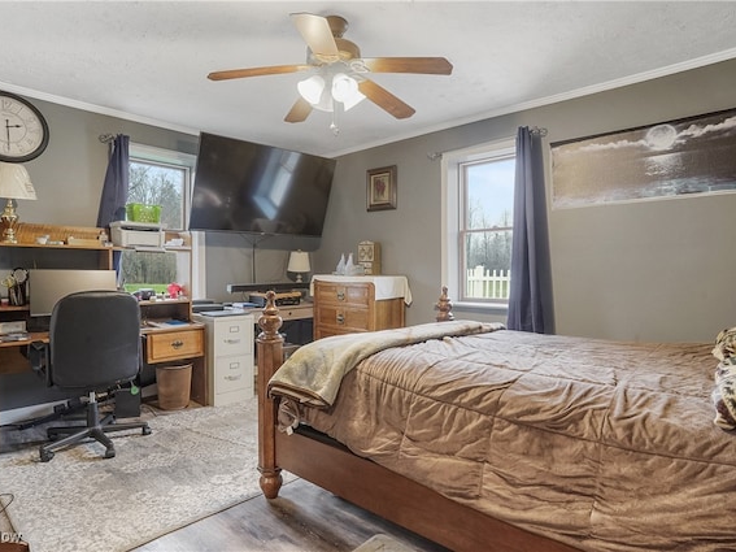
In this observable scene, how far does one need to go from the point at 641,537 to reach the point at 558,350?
3.64 ft

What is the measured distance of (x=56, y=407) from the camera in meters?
3.41

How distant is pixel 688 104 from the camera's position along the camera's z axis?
291 cm

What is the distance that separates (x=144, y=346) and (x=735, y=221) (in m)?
4.12

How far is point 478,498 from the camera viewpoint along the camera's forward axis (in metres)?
1.45

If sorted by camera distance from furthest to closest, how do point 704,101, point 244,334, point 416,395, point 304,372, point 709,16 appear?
point 244,334
point 704,101
point 709,16
point 304,372
point 416,395

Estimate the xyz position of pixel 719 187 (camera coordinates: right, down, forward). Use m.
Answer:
(2.14, -0.54, 2.81)

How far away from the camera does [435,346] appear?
209 centimetres

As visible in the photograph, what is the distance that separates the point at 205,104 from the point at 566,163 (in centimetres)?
282

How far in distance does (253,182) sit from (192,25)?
6.41 feet

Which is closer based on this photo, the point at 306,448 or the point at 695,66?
the point at 306,448

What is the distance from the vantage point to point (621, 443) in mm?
1228

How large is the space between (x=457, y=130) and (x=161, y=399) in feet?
11.0

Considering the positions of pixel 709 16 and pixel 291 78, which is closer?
pixel 709 16

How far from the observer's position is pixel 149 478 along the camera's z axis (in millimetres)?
2433

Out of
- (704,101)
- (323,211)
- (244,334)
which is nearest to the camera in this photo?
(704,101)

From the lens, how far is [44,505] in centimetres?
214

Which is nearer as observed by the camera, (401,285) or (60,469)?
(60,469)

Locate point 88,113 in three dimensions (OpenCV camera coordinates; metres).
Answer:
(-2.22, -1.29, 3.63)

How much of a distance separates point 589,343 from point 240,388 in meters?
2.76

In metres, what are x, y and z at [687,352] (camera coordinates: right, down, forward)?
(1.52, 0.37, 2.20)

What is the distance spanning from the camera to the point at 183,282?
4.24 m

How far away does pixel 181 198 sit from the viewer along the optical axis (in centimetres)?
433
